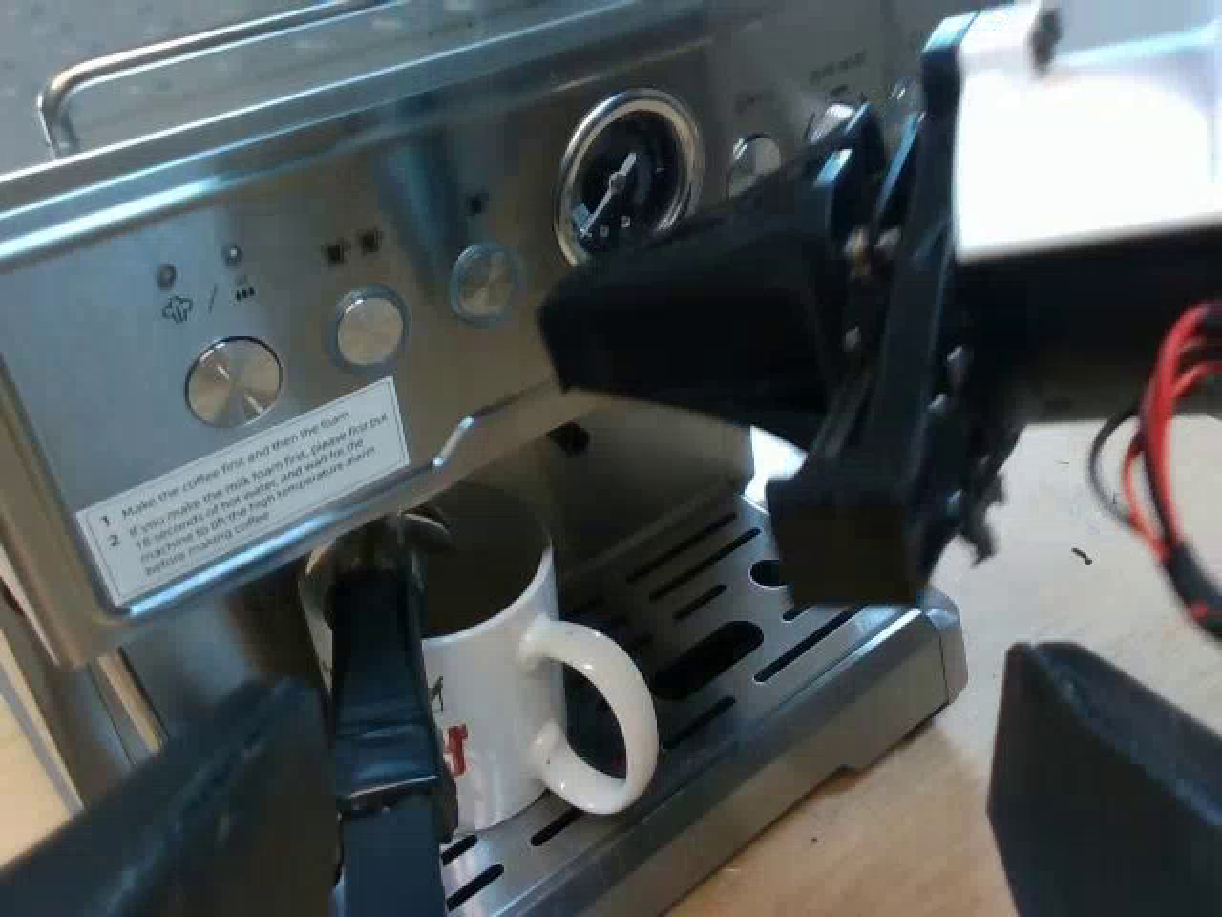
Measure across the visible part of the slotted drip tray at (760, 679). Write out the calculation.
True size ≈ 12.6 cm
Opposite edges: (578, 585), (755, 834)
Size in the image = √((755 - 578)² + (834 - 585)²) = 305 px
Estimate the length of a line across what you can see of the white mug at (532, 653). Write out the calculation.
True size ≈ 10.3 cm
Opposite edges: (502, 493), (560, 796)
Size in the image = √((560 - 502)² + (796 - 493)²) = 309 px
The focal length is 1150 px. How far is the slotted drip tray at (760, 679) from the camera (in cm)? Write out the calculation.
Distance = focal length × true size / size in the image = 1150 × 12.6 / 305 = 47.5 cm
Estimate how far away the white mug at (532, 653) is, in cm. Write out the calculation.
Distance = focal length × true size / size in the image = 1150 × 10.3 / 309 = 38.3 cm
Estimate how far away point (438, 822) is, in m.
0.24
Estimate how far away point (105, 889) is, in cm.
7.8
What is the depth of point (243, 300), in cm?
21.8
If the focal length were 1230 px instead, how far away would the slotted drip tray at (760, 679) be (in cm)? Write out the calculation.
Distance = focal length × true size / size in the image = 1230 × 12.6 / 305 = 50.8 cm
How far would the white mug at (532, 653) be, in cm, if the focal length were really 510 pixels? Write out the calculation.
Distance = focal length × true size / size in the image = 510 × 10.3 / 309 = 17.0 cm
